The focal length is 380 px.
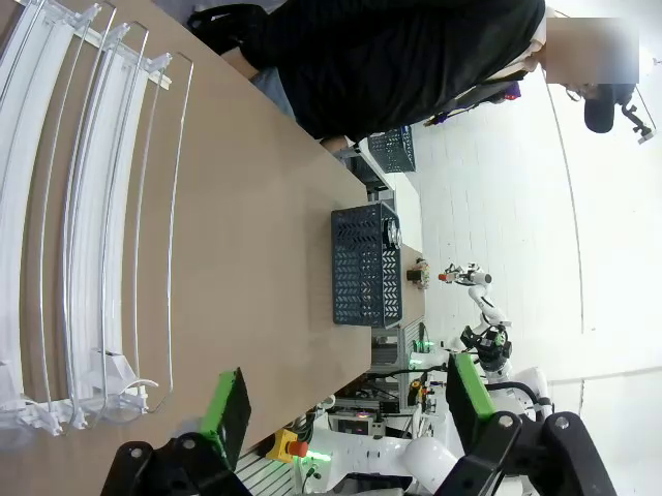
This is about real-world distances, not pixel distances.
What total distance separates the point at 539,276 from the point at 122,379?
4532 mm

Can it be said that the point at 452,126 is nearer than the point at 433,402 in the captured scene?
No

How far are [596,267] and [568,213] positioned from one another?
73.0cm

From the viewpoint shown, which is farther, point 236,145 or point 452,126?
point 452,126

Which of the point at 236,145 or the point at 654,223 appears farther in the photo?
the point at 654,223

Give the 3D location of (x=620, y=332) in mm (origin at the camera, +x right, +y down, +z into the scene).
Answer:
(3401, 919, 3444)

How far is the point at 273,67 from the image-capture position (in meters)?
0.76

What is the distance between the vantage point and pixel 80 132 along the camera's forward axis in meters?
0.29

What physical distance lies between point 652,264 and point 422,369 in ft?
10.86

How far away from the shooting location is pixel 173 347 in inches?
15.93

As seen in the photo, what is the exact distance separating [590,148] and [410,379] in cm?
358.8

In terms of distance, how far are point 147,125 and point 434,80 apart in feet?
1.96

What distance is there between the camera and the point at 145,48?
1.185ft

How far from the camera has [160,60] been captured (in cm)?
35.7

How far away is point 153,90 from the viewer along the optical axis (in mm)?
384

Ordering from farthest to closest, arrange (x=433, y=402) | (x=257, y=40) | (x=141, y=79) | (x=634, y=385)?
(x=634, y=385)
(x=433, y=402)
(x=257, y=40)
(x=141, y=79)

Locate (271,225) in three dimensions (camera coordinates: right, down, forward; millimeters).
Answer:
(-103, -49, 636)

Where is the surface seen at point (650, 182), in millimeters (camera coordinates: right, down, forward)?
(3869, -877, 3325)

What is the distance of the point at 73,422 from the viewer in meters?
0.24

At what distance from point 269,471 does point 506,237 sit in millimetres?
4111

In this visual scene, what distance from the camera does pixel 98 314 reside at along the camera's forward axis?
0.30 meters

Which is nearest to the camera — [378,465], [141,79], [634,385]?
[141,79]

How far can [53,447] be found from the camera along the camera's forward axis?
0.769 ft
